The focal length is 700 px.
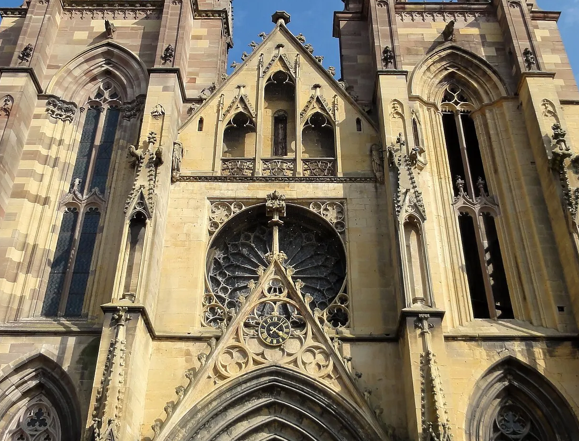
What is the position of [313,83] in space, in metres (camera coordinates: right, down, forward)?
(0.59, -3.45, 17.36)

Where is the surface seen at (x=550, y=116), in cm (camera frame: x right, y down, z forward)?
(595, -239, 1575)

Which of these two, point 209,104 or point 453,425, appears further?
point 209,104

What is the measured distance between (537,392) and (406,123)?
623 centimetres

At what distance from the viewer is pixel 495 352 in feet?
43.2

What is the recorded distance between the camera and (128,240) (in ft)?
44.1

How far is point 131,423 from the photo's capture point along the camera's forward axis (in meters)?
12.1

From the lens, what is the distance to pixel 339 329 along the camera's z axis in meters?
13.7

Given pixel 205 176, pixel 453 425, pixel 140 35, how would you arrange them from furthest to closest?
pixel 140 35 → pixel 205 176 → pixel 453 425

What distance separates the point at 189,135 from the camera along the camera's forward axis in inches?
650

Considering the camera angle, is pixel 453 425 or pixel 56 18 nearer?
pixel 453 425

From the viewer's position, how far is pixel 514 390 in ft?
43.0

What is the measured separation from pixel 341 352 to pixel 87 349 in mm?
4744

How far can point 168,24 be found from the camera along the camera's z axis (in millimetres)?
17917

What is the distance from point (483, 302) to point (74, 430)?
8.36 meters

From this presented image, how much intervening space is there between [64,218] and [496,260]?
377 inches

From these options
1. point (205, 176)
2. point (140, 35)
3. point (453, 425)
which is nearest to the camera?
point (453, 425)

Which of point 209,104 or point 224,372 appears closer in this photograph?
point 224,372

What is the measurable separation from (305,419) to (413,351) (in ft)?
7.77

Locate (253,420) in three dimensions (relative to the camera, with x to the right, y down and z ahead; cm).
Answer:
(-64, 359, 1296)

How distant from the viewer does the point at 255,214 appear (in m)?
15.4

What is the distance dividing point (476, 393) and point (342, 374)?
242cm

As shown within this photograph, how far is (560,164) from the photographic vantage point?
47.7ft
